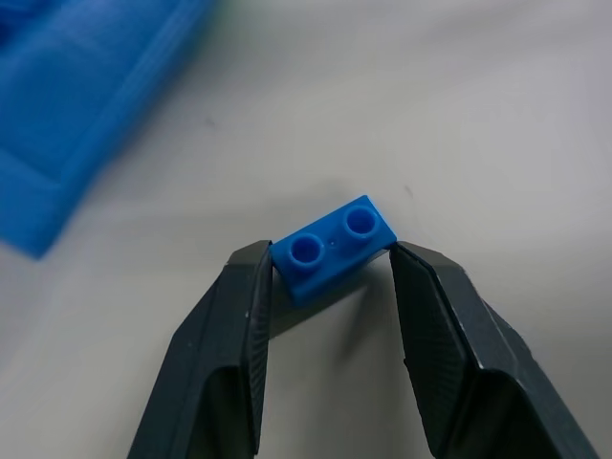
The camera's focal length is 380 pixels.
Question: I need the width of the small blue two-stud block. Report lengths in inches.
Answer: 0.6

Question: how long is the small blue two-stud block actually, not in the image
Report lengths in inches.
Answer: 1.2

